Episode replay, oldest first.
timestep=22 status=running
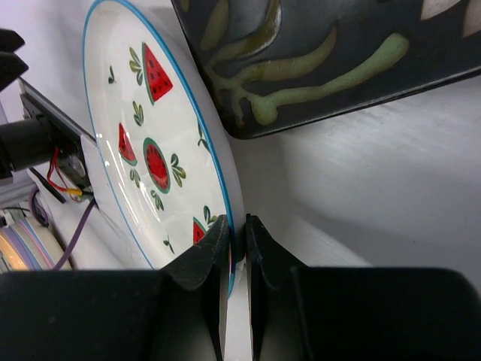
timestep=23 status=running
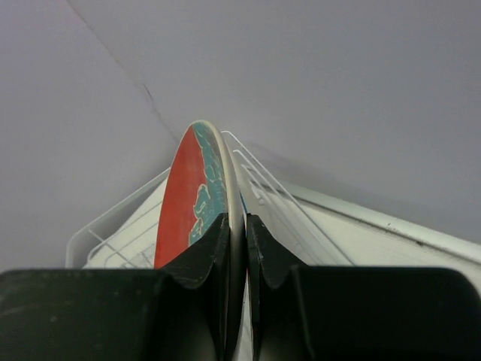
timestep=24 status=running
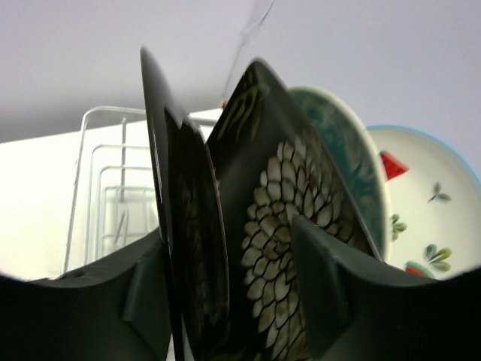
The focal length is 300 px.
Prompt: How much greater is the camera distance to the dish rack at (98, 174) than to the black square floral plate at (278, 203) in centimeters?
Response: The dish rack at (98, 174) is more remote from the camera than the black square floral plate at (278, 203) by 16 centimetres.

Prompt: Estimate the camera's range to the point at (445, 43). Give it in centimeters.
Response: The camera depth at the point at (445, 43) is 29 centimetres.

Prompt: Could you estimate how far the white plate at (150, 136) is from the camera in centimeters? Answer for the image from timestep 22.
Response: The z-distance from the camera to the white plate at (150, 136) is 22 centimetres.

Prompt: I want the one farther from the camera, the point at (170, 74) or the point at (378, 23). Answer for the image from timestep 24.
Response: From the camera's viewpoint, the farther of the point at (170, 74) and the point at (378, 23) is the point at (170, 74).

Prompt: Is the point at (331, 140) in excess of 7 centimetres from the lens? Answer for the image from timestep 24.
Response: Yep.

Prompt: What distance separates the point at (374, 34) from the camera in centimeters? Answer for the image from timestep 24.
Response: The estimated depth of the point at (374, 34) from the camera is 34 centimetres.

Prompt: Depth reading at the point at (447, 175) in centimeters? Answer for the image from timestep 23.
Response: The camera depth at the point at (447, 175) is 27 centimetres.

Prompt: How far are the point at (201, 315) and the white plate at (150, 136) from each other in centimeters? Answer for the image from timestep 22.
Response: A string stretched from the point at (201, 315) to the white plate at (150, 136) would measure 18 centimetres.

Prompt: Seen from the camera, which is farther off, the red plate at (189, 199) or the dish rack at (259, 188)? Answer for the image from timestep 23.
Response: Between the red plate at (189, 199) and the dish rack at (259, 188), the one lying at greater depth is the dish rack.

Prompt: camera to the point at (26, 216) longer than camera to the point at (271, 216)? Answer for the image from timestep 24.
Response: Yep.

